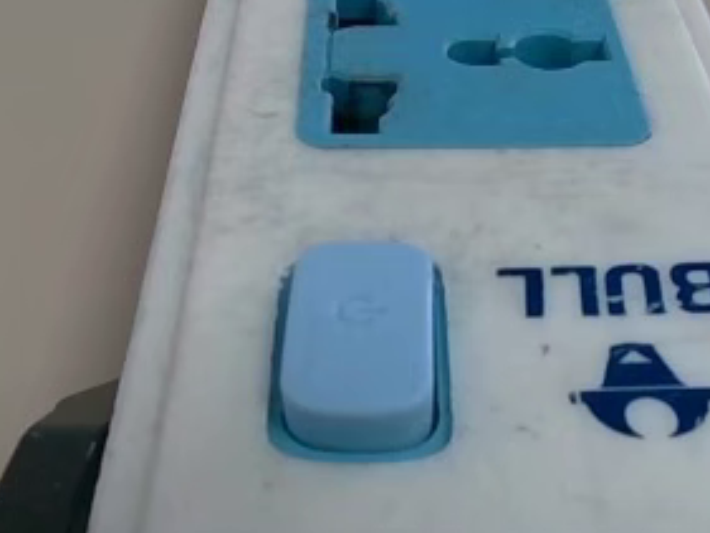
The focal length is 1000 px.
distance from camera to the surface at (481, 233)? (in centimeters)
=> 8.4 centimeters
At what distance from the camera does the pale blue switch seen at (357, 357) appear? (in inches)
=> 2.8 inches
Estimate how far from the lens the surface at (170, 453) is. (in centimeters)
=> 6.9 centimeters
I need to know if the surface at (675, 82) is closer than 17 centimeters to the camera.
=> yes
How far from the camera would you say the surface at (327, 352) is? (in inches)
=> 2.8 inches
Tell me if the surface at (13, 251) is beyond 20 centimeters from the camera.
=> no
